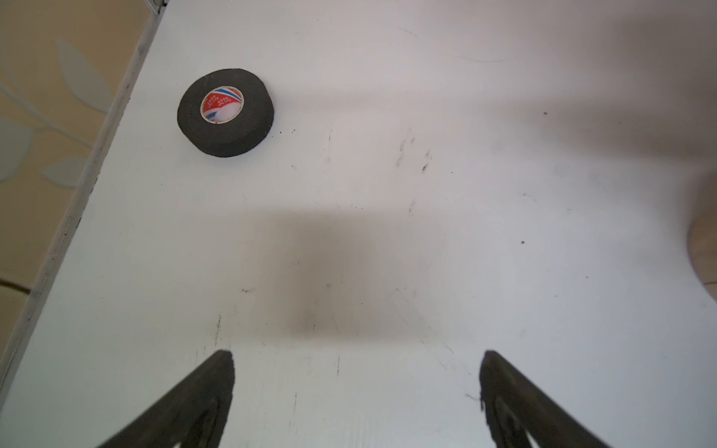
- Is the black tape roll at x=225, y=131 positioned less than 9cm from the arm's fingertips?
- No
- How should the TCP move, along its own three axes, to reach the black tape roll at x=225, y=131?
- Left: 12.4cm, up: 5.4cm, forward: 18.3cm
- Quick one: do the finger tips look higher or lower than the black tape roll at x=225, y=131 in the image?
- Lower
